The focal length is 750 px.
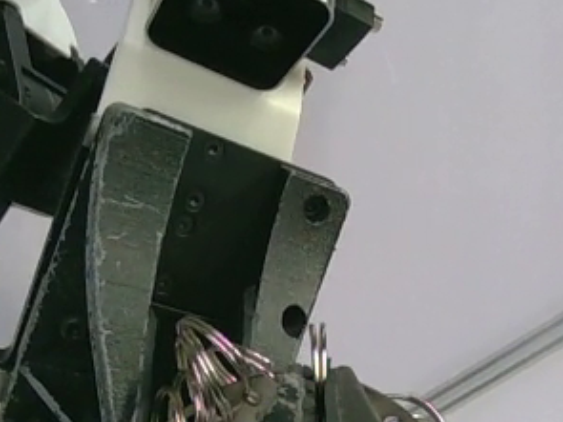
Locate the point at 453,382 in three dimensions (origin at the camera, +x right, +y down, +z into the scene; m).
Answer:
(0.234, 0.234, 0.983)

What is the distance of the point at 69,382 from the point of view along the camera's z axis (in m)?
0.20

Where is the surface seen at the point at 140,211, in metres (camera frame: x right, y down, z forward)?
(-0.035, 0.000, 0.189)

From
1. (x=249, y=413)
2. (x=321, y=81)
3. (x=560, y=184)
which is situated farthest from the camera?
(x=560, y=184)

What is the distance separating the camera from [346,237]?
0.85 m

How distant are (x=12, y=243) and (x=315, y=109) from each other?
0.35 m

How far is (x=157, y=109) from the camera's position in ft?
0.69

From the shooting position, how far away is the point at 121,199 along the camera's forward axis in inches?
7.37

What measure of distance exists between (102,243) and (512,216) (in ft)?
2.51

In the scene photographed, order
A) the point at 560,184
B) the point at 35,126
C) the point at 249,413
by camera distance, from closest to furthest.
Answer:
1. the point at 249,413
2. the point at 35,126
3. the point at 560,184

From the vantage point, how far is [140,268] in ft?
0.60

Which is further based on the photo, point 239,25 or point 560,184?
point 560,184

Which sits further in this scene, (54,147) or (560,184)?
(560,184)

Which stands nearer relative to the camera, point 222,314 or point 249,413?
point 249,413

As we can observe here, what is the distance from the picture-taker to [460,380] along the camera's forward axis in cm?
97.9

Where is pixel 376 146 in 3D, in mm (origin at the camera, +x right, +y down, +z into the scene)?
(103, -68, 807)

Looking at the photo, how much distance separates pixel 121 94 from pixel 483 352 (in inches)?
33.82

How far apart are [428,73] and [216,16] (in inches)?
23.93

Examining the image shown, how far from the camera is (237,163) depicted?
211 mm

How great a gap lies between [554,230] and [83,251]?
0.80m

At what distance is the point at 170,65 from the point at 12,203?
0.411ft

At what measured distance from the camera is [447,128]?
810 millimetres

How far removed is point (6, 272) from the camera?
0.81 metres
